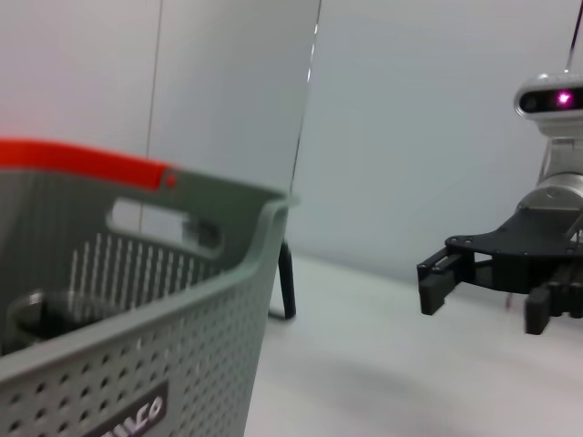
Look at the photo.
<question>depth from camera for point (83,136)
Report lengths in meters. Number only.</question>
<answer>0.529</answer>
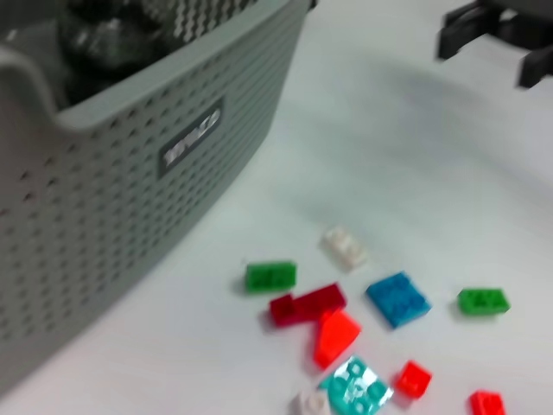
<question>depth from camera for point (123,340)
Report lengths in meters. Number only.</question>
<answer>0.296</answer>
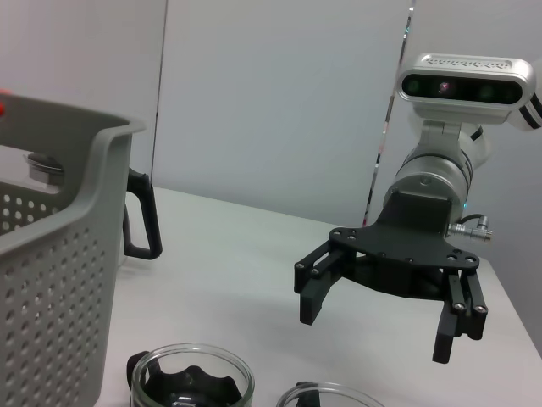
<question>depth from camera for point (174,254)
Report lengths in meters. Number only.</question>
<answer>0.619</answer>
